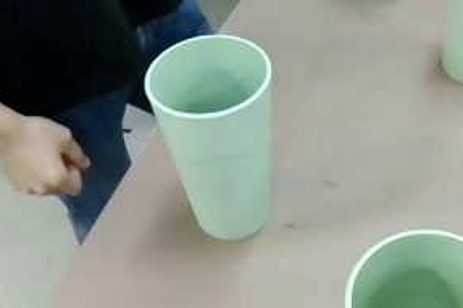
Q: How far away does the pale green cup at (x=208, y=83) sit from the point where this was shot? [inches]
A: 17.5
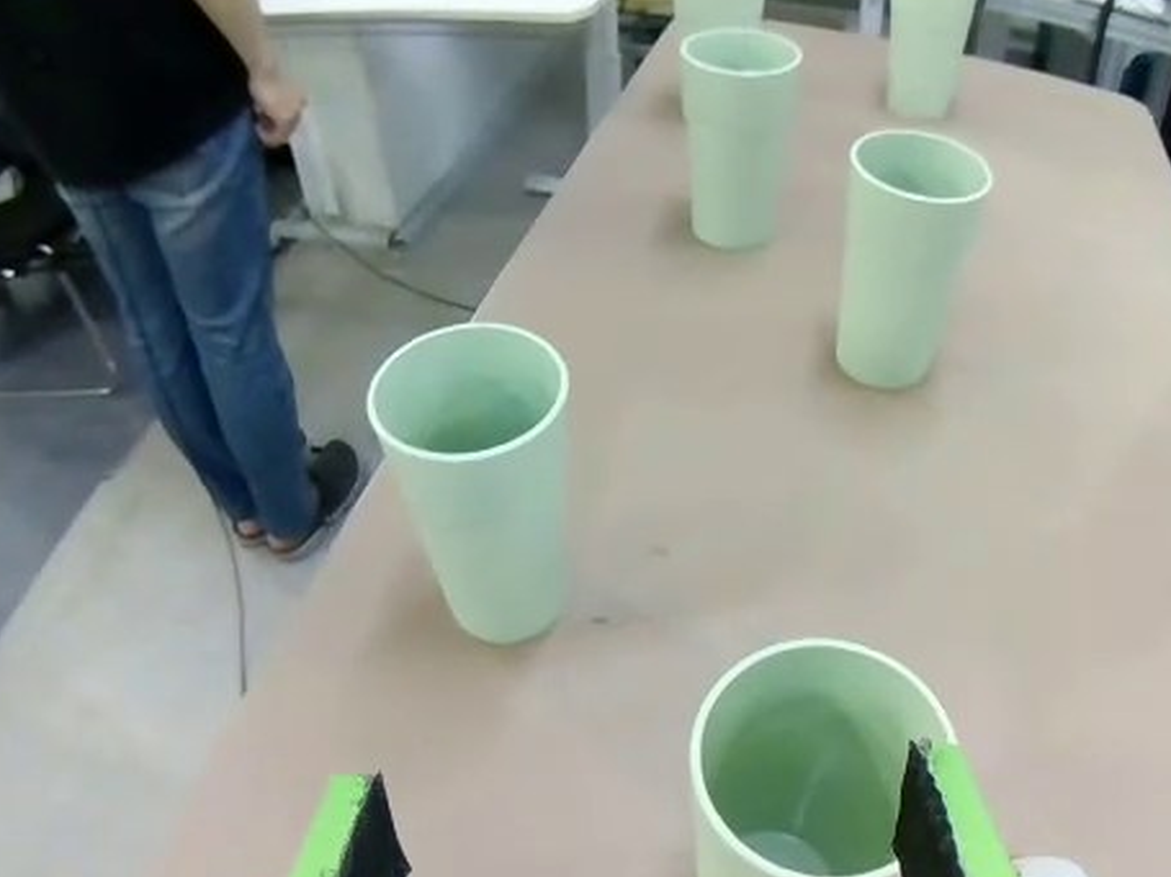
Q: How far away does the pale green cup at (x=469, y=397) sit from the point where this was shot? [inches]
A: 17.5
